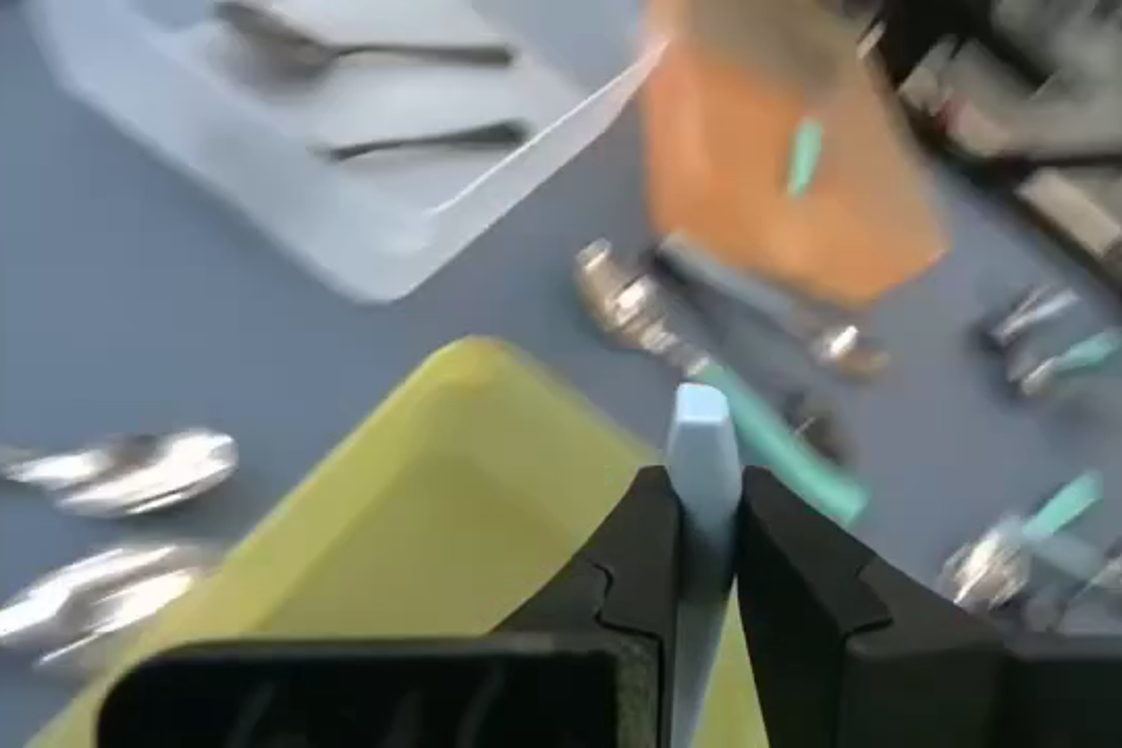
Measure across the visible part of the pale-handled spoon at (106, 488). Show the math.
True span: about 2.4 cm
Opposite edges: (103, 441), (109, 516)
Apparent span = sqrt((109 - 103)^2 + (516 - 441)^2) = 75 px
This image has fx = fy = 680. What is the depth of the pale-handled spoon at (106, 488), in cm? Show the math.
Depth = focal length * true span / apparent span = 680 * 2.4 / 75 = 21.8 cm
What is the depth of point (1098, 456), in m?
0.498
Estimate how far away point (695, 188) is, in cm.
37.3
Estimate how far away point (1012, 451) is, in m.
0.450
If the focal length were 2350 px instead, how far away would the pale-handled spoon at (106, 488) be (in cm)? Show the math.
Depth = focal length * true span / apparent span = 2350 * 2.4 / 75 = 75.2 cm
